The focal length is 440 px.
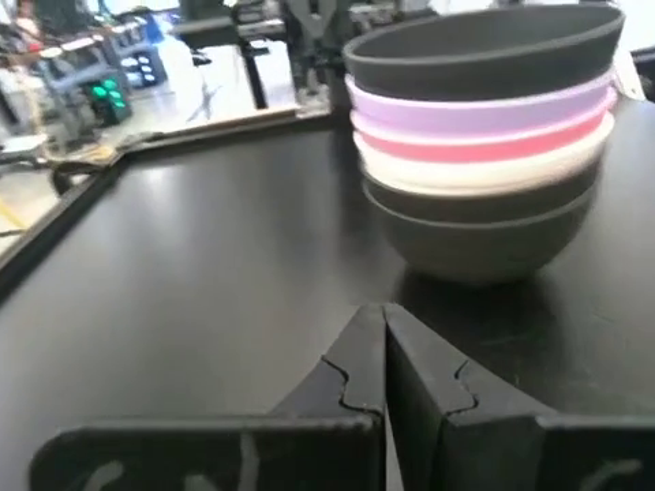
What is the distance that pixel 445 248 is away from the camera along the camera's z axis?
0.260 meters

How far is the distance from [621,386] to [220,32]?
1262mm

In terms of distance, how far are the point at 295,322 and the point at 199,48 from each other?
3.795 feet

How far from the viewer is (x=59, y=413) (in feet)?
0.933

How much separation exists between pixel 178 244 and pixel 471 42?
32.2cm

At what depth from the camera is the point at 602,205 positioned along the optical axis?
0.366 meters

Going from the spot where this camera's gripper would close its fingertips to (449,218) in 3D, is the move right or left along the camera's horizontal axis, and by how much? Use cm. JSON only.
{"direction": "right", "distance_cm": 5.5}

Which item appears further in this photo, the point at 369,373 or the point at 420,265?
the point at 420,265

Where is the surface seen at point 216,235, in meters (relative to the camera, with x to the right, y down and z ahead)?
(-0.112, -0.010, 0.453)

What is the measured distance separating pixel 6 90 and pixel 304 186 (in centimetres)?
525.6

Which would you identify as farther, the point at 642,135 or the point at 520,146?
the point at 642,135

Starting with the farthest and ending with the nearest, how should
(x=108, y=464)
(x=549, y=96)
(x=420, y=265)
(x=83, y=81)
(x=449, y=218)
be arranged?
(x=83, y=81), (x=420, y=265), (x=449, y=218), (x=549, y=96), (x=108, y=464)

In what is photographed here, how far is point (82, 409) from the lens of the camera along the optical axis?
284 mm

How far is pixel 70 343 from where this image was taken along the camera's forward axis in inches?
13.64

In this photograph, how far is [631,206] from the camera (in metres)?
0.356

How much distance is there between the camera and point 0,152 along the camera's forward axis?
14.247 feet

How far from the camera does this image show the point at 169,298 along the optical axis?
0.372 m

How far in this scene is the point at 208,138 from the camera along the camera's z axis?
72.6cm

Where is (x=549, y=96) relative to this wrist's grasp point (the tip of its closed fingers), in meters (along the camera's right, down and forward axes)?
(0.089, -0.090, 0.093)

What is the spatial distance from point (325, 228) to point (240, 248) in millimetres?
82

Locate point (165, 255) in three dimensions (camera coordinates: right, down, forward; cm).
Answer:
(-15.7, 1.0, 43.6)

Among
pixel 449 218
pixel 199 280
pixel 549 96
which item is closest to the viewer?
pixel 549 96

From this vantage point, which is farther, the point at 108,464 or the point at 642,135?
the point at 642,135

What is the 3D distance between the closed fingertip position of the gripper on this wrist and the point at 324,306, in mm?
219

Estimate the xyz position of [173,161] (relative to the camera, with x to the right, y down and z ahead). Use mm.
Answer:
(-233, -128, 681)

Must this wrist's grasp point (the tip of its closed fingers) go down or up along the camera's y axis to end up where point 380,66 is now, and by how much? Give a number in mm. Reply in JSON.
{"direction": "up", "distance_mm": 109}

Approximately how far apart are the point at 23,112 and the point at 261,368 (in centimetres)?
548.2
